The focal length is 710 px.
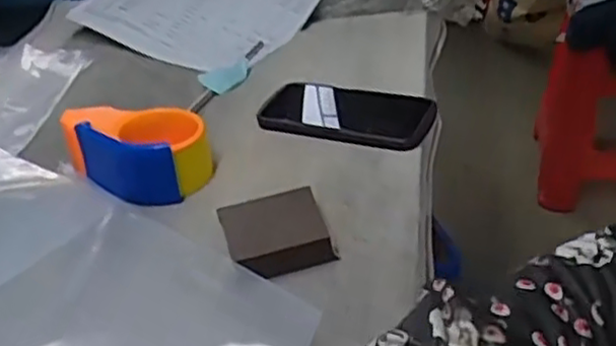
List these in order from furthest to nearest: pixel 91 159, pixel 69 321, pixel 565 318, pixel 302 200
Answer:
pixel 91 159 → pixel 302 200 → pixel 69 321 → pixel 565 318

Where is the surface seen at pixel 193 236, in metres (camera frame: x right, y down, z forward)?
(-0.089, 0.050, 0.550)

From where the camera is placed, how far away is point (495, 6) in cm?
209.4

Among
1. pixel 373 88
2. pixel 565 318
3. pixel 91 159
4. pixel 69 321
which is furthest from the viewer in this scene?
pixel 373 88

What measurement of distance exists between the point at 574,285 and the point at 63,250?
418 millimetres

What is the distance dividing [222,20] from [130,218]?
0.375 m

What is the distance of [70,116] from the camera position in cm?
64.3

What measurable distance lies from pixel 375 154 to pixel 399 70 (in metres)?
0.246

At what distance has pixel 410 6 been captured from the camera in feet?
2.843

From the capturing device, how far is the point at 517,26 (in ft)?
6.874

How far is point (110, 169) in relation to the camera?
616 mm

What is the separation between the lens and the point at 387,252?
0.529 metres

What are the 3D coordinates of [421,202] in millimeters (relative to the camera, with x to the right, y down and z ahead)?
(93, 24, 579)

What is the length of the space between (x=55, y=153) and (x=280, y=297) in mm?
339

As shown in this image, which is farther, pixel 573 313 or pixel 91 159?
pixel 91 159

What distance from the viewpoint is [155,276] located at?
1.706 feet

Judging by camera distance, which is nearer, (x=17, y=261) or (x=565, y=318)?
(x=565, y=318)

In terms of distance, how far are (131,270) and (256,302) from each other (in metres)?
0.126

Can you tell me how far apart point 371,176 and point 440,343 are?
354 millimetres

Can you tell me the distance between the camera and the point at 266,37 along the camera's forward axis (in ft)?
2.790

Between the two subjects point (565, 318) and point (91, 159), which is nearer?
point (565, 318)

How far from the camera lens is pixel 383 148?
2.086ft

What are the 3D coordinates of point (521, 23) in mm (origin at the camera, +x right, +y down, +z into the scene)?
(627, -439, 2088)
